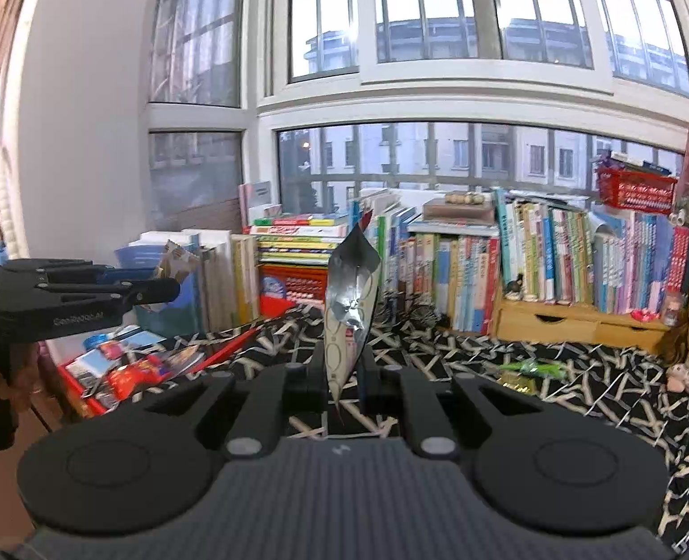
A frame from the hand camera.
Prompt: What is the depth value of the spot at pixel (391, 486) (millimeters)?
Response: 47mm.

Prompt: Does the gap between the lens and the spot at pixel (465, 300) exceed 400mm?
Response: Yep.

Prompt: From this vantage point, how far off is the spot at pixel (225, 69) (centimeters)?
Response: 85.5cm.

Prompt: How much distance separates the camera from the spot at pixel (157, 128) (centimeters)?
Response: 67.2cm.

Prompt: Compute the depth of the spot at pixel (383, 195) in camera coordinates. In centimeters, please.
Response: 83.2cm.

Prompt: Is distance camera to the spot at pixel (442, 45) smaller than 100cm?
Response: Yep.

